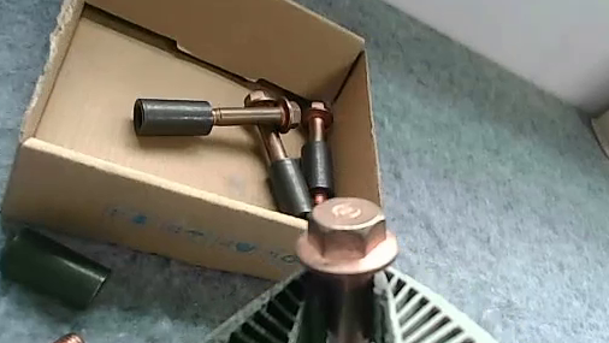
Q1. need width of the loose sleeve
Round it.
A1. Roughly 2 centimeters.

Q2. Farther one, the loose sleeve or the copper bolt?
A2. My answer is the loose sleeve.

